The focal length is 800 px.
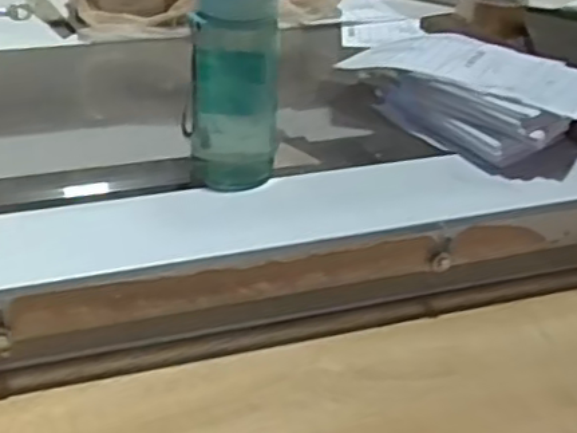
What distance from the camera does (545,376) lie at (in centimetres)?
67.8

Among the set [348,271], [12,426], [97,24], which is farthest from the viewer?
[97,24]

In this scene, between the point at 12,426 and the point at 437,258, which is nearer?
the point at 12,426

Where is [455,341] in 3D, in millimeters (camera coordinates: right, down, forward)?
(144, 107, 713)

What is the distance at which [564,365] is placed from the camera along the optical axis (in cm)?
69.0

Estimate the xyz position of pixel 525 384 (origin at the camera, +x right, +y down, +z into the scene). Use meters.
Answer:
(0.191, 0.135, 0.674)

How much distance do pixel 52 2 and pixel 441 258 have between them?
59.9cm

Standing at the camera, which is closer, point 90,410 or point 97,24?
point 90,410

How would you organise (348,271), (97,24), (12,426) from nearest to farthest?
(12,426)
(348,271)
(97,24)

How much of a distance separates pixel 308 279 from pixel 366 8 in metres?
0.504

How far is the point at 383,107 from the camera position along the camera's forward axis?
0.848 meters

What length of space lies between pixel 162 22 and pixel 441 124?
369 mm

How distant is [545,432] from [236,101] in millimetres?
359

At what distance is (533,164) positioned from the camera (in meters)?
0.751

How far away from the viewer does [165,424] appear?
61.2cm

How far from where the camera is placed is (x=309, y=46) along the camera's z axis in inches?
40.66

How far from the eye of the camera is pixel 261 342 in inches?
27.14

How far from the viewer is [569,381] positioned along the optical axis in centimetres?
67.4

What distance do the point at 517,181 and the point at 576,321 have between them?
0.446ft

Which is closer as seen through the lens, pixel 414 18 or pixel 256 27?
pixel 256 27

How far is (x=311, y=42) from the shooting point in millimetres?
1026

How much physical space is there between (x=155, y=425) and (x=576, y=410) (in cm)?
33.0

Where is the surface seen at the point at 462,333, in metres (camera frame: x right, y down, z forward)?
(0.151, 0.101, 0.720)
